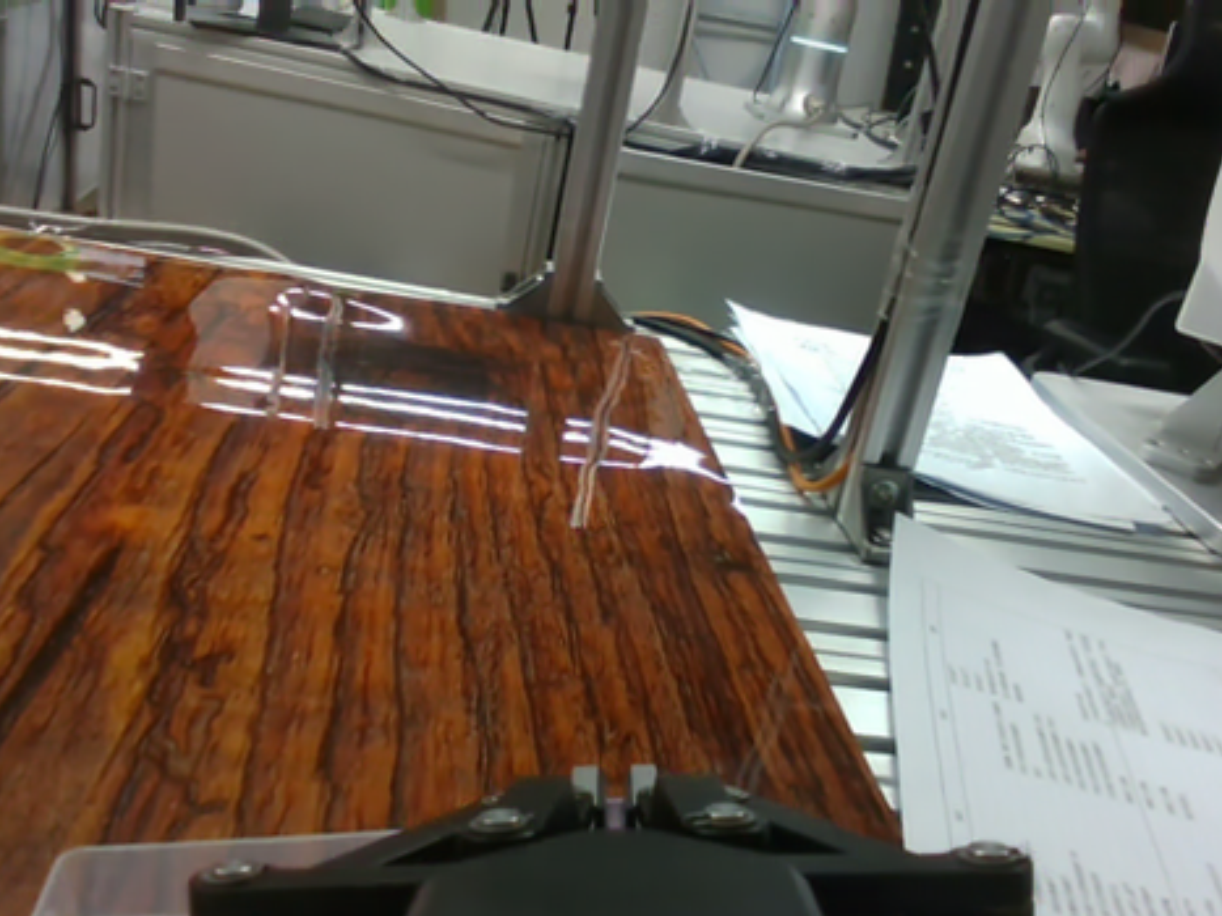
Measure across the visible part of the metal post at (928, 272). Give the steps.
Actual span ≈ 3.7 cm
Edge pixels: (892, 262), (970, 284)
Apparent span = sqrt((970 - 892)^2 + (284 - 262)^2) = 81 px
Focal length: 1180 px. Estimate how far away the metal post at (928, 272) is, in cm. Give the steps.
Distance from the camera = focal length * actual span / apparent span = 1180 * 3.7 / 81 = 53.9 cm
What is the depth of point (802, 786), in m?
0.386
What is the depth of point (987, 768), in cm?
41.7
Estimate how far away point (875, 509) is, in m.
0.572
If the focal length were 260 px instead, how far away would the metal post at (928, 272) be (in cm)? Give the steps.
Distance from the camera = focal length * actual span / apparent span = 260 * 3.7 / 81 = 11.9 cm
